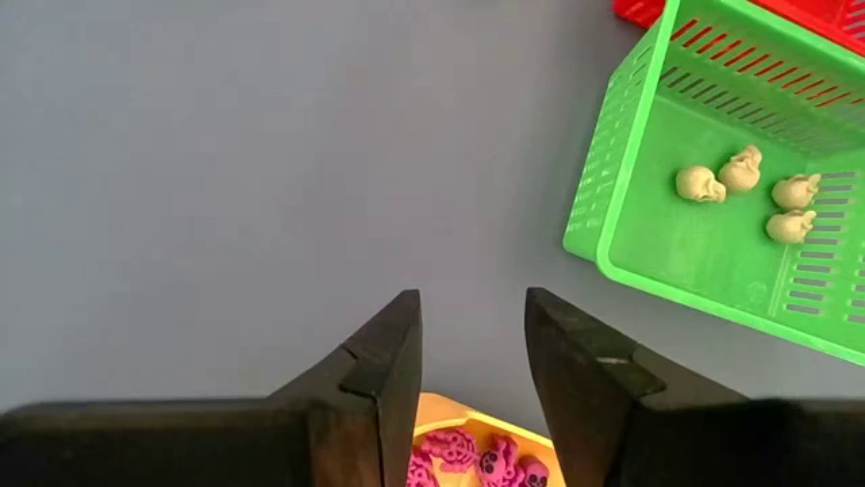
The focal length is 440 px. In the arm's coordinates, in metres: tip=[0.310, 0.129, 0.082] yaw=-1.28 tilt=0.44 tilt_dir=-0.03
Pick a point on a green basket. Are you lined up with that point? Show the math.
Green basket: at (727, 81)
Spot straight below the gripper: (424, 298)
Error right in the picture: about 0.132 m
Error up in the picture: about 0.096 m
Picture right, in the arm's axes = (cos(yaw), sin(yaw)) = (cos(-1.28), sin(-1.28)) = (0.287, -0.958)
Picture up, in the arm's axes = (-sin(yaw), cos(yaw)) = (0.958, 0.287)
Move = error right * picture right + error up * picture up = 0.132 * (0.287, -0.958) + 0.096 * (0.958, 0.287) = (0.130, -0.099) m
Goal = tip + move = (0.310, 0.129) + (0.130, -0.099) = (0.440, 0.030) m
Length of the move = sqrt(0.130^2 + (-0.099)^2) = 0.163 m
Lined up (within 0.02 m)? 0.163 >= 0.02, so no
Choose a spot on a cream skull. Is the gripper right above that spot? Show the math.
Cream skull: at (698, 188)
Spot straight below the gripper: (424, 298)
Error right in the picture: about 0.127 m
Error up in the picture: about 0.050 m
Picture right, in the arm's axes = (cos(yaw), sin(yaw)) = (cos(-1.28), sin(-1.28)) = (0.287, -0.958)
Picture up, in the arm's axes = (-sin(yaw), cos(yaw)) = (0.958, 0.287)
Move = error right * picture right + error up * picture up = 0.127 * (0.287, -0.958) + 0.050 * (0.958, 0.287) = (0.084, -0.107) m
Goal = tip + move = (0.310, 0.129) + (0.084, -0.107) = (0.394, 0.022) m
Length of the move = sqrt(0.084^2 + (-0.107)^2) = 0.136 m
Lined up (within 0.02 m)? 0.136 >= 0.02, so no
